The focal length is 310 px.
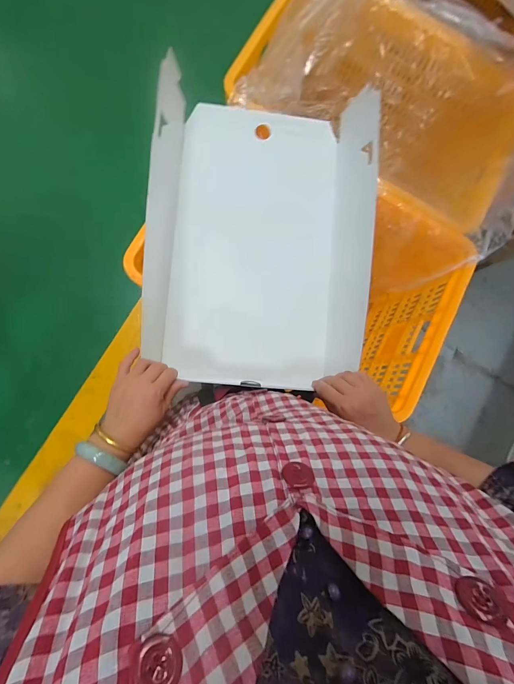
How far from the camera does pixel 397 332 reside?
0.786m

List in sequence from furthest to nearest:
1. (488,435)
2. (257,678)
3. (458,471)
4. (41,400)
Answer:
(488,435)
(41,400)
(458,471)
(257,678)

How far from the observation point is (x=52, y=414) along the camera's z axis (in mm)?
1130

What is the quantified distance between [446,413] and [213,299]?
52.29 inches

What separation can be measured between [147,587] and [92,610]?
30 millimetres

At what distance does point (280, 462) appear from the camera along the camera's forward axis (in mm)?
244

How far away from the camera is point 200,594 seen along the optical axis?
0.565ft

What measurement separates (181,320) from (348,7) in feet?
2.754

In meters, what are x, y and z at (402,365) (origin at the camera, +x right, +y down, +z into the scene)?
(0.308, 0.051, 0.701)

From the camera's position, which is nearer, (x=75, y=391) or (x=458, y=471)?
(x=458, y=471)

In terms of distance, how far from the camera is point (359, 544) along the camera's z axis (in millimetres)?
203

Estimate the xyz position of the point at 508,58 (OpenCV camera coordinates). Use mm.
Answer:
(583, -668, 788)

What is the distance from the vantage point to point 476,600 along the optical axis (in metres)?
0.186

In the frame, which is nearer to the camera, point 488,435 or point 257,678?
point 257,678

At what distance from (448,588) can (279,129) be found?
28.33 inches

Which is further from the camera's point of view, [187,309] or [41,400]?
[41,400]

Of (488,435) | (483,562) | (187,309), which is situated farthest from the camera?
(488,435)

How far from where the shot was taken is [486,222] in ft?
2.280

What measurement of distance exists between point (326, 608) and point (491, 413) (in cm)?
154.7

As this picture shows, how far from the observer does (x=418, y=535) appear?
21.4 cm

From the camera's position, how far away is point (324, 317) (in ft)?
1.967

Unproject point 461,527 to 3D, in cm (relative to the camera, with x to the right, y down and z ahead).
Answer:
(13.8, 12.7, 22.4)

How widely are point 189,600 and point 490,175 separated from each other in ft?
3.193
